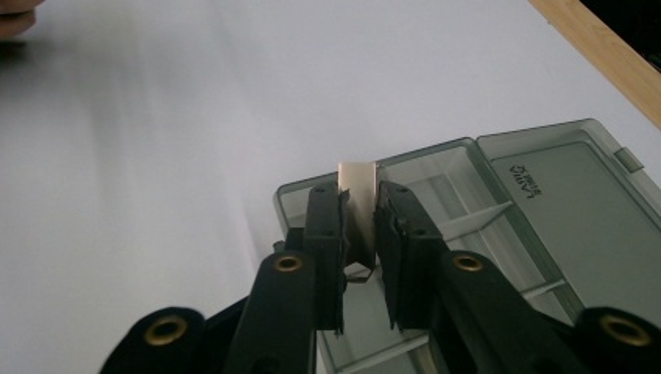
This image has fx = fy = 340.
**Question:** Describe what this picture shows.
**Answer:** A black two-fingered gripper holds a small pale object above an open, see-through plastic case with compartments on a white surface.

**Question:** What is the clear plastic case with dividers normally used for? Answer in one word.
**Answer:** Storage

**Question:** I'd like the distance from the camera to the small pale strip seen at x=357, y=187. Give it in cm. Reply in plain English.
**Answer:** Around 10.0 centimetres.

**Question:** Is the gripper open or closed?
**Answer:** The gripper is closed around a small pale object.

